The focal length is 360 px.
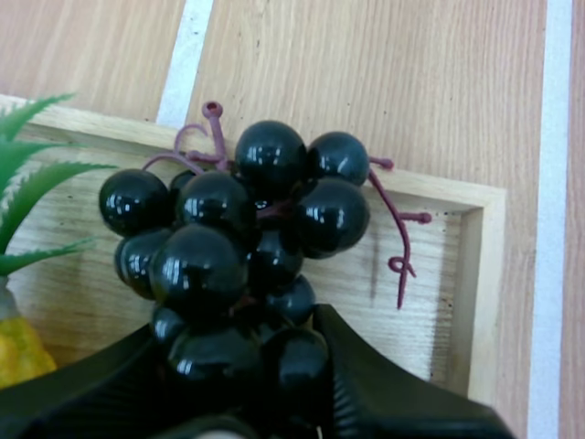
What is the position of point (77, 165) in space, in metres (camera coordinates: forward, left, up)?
(0.111, 0.068, 0.018)

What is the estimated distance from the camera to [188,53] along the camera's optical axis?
0.152 meters

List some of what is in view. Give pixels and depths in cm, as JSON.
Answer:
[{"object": "wooden tray", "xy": [457, 275], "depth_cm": 13.2}]

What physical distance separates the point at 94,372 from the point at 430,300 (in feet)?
0.362

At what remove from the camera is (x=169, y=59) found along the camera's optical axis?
0.495 feet

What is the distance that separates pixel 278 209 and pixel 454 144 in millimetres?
92

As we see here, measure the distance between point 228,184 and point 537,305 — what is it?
133mm

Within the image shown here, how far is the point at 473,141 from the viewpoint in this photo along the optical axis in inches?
5.92

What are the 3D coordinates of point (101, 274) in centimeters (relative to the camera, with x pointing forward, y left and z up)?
(13.0, 7.1, -1.9)

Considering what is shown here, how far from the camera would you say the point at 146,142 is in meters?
0.122

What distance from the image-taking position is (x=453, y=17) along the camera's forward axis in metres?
0.158

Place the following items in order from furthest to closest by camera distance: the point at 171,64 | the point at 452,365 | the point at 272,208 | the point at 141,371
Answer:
the point at 171,64
the point at 452,365
the point at 272,208
the point at 141,371

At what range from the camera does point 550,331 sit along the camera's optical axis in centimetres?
14.1

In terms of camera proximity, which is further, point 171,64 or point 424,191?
point 171,64

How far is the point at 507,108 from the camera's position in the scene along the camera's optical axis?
153 mm

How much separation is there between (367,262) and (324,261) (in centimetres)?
1.6

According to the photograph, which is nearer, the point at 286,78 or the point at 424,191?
the point at 424,191

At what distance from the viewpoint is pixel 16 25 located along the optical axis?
0.151 m
